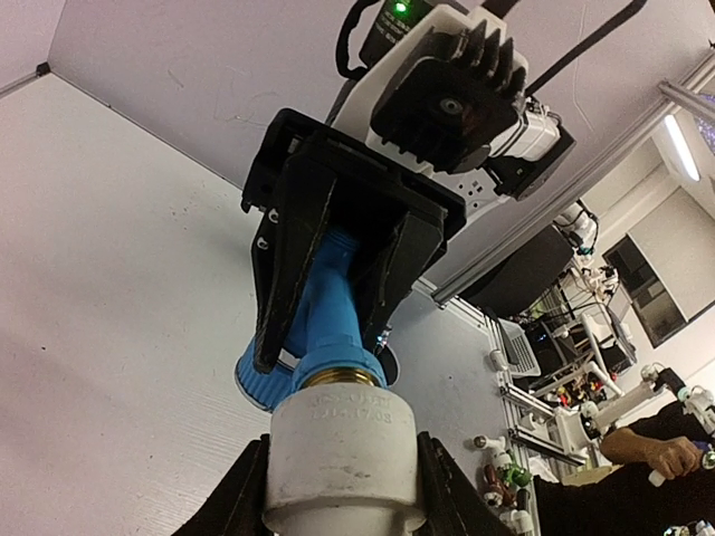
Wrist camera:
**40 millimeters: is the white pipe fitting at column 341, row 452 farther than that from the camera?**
yes

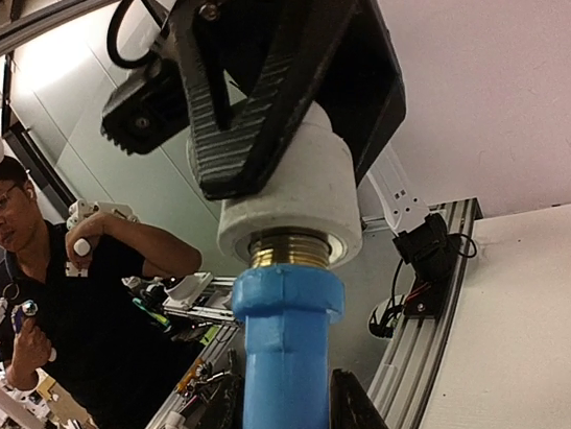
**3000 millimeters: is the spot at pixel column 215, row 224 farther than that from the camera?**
no

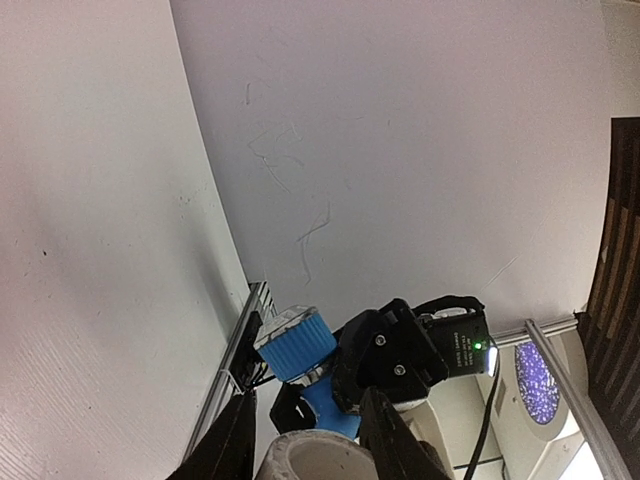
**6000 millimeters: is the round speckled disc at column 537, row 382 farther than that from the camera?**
no

